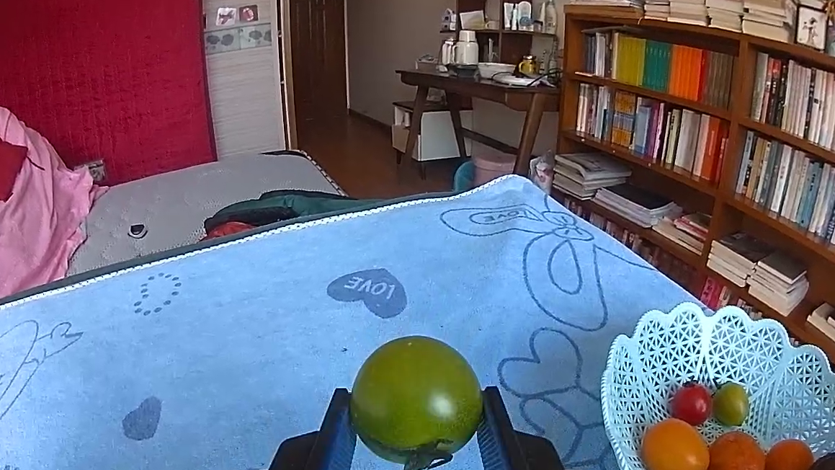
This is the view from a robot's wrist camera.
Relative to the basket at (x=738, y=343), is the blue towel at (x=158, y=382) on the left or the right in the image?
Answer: left
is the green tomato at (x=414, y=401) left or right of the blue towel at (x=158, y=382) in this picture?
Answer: right
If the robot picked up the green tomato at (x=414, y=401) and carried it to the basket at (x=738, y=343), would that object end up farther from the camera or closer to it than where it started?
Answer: farther
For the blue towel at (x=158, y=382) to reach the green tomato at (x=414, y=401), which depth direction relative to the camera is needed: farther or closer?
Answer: closer
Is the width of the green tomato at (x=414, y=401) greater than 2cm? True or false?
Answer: True
